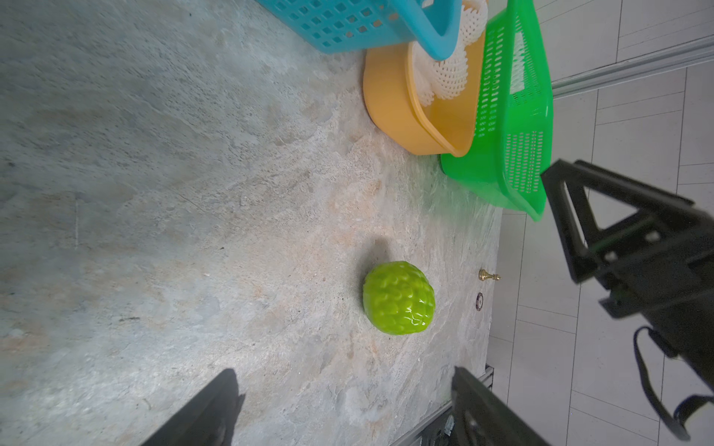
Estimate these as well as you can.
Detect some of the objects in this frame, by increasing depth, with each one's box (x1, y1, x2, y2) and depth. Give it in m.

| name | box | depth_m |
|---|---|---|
| blue plastic basket | [257, 0, 461, 60] | 0.177 |
| orange plastic container | [363, 33, 485, 157] | 0.234 |
| green bumpy fruit | [363, 261, 435, 335] | 0.236 |
| white mesh cloth | [412, 0, 488, 107] | 0.293 |
| green plastic basket | [441, 0, 553, 221] | 0.305 |

